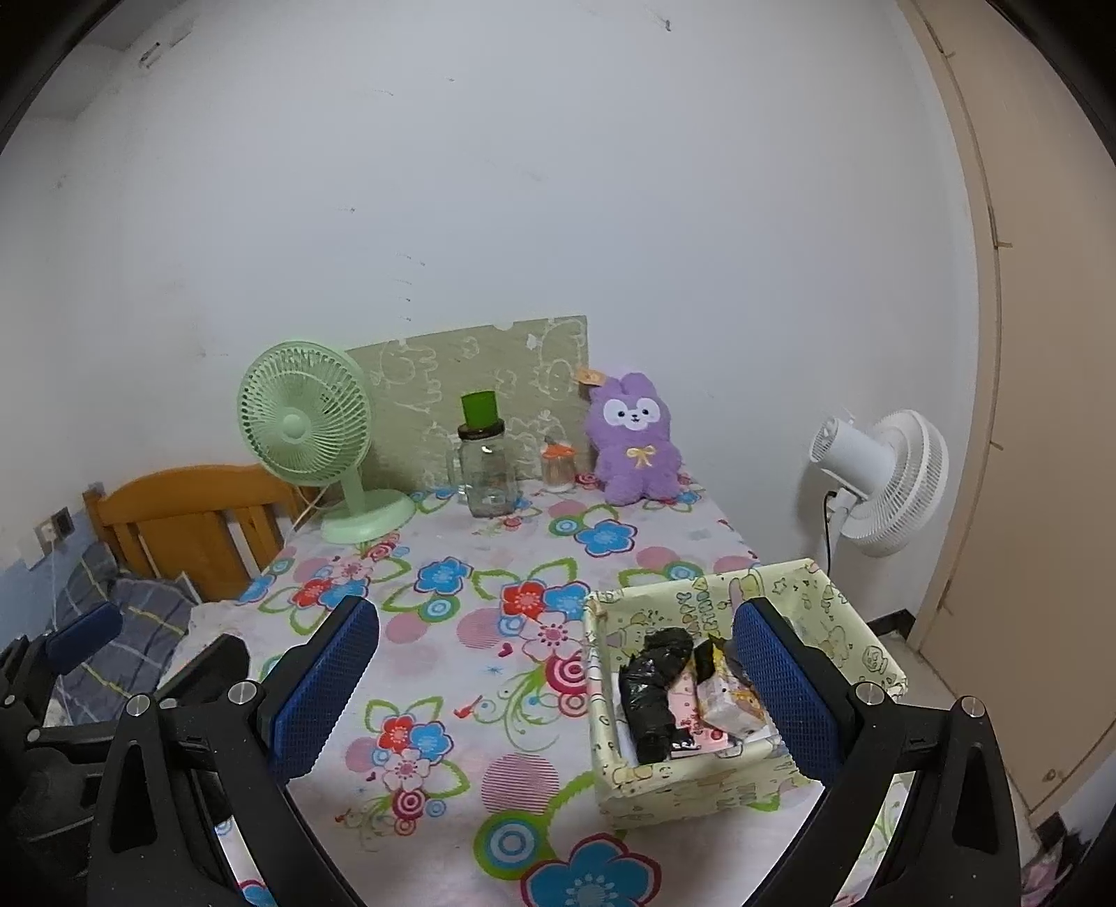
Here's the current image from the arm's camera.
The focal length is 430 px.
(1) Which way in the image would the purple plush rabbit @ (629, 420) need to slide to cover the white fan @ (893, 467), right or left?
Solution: Right.
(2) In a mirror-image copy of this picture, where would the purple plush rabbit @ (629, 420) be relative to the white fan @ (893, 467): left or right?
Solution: Right.
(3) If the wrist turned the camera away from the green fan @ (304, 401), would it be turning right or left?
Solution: Right.
